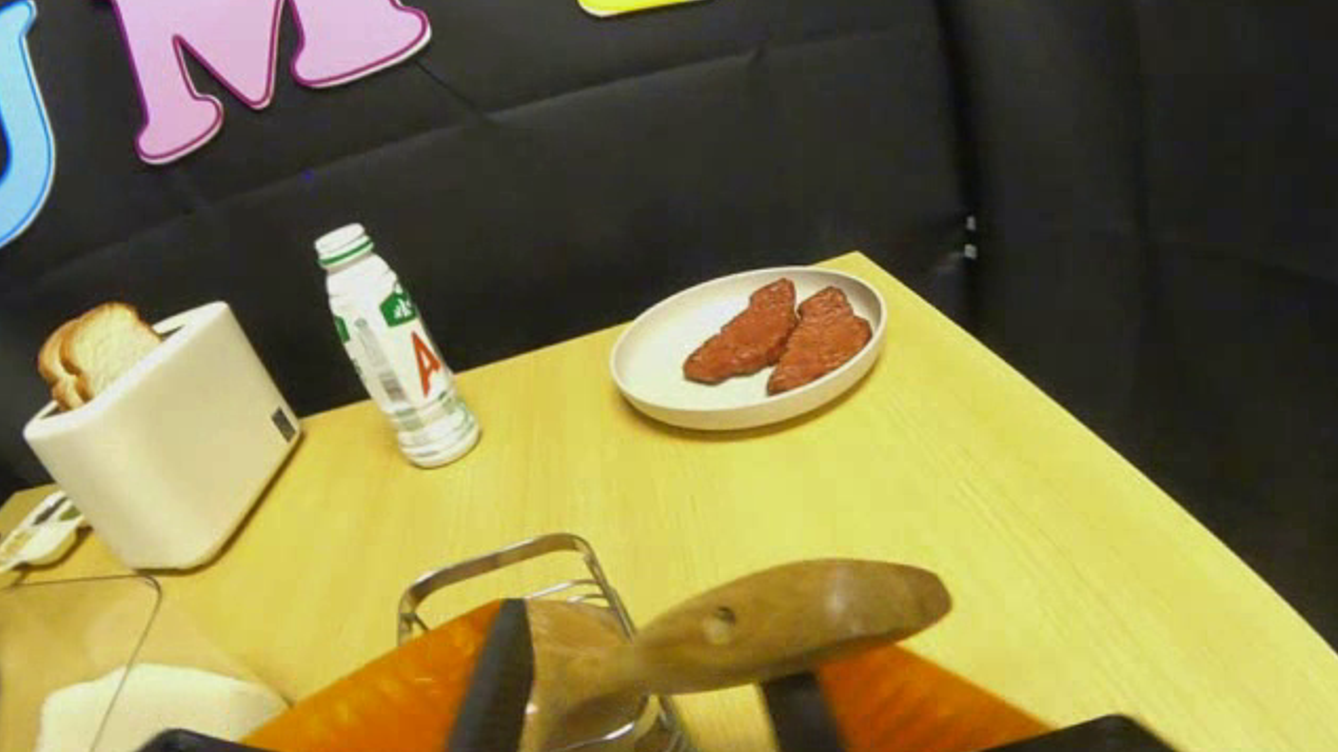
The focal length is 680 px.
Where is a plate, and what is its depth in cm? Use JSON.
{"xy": [704, 405], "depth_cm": 42.1}
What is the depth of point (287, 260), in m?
0.679
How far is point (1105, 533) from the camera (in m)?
0.239
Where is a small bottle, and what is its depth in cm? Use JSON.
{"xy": [405, 373], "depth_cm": 46.5}
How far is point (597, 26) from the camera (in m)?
0.658
